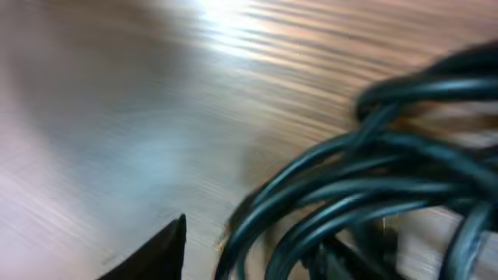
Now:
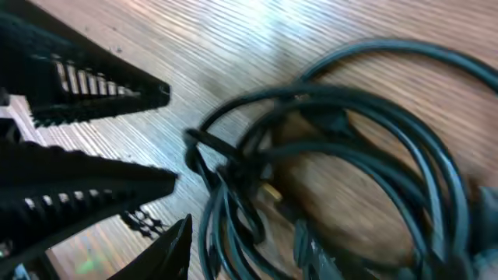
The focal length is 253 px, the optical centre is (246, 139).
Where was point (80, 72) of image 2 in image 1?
moved
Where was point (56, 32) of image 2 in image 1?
moved
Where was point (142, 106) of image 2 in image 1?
moved
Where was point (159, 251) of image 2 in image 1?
on the gripper
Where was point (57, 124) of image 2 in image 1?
out of view
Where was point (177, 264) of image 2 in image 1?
on the gripper
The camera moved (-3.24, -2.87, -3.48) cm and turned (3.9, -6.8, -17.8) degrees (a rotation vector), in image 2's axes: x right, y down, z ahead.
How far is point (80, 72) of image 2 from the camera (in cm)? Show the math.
Same point in image 1: it moved, so can't triangulate
Estimated depth ≈ 12.2 cm
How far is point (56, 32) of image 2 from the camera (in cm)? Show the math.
Same point in image 1: it moved, so can't triangulate
Estimated depth ≈ 11.2 cm
